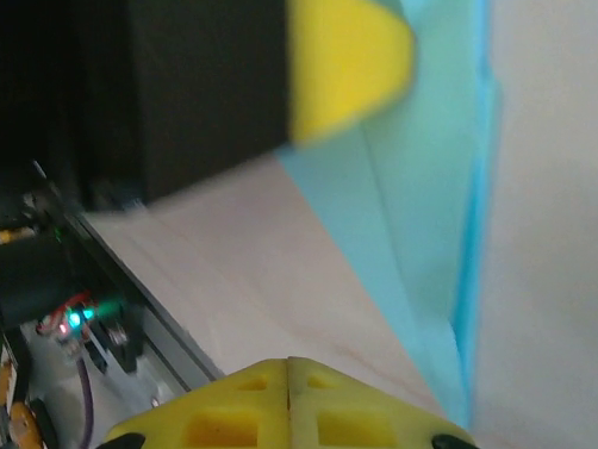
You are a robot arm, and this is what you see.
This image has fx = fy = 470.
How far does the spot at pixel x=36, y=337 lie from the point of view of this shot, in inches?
About 23.1 inches.

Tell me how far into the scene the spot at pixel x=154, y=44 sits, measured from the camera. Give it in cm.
About 8.5 centimeters.

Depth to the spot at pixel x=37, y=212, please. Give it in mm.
About 399 millimeters.

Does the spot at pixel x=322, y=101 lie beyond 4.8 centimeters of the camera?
Yes.

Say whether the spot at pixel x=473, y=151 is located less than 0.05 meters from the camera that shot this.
No.

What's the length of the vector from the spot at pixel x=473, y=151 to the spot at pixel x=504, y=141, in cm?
About 0.8 centimeters.

